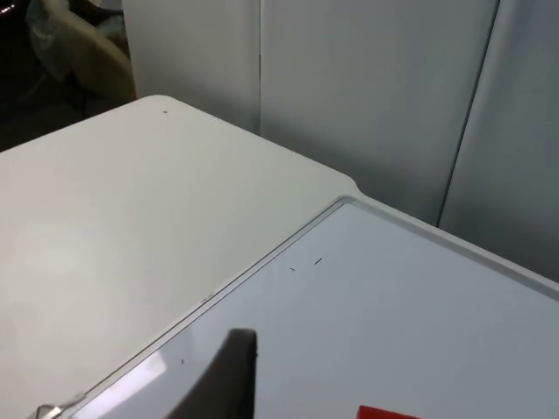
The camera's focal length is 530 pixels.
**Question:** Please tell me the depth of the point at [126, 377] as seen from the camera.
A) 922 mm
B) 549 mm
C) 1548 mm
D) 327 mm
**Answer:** B

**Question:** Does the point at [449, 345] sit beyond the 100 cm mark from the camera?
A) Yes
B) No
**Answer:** B

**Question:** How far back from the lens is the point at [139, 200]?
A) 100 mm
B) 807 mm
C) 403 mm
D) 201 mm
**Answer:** B

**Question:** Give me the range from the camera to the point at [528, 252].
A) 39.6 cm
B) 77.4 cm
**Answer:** B

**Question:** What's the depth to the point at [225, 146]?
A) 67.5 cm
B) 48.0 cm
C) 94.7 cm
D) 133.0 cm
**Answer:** C

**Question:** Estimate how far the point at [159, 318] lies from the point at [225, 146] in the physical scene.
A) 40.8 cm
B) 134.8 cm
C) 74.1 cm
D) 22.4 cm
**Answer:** A

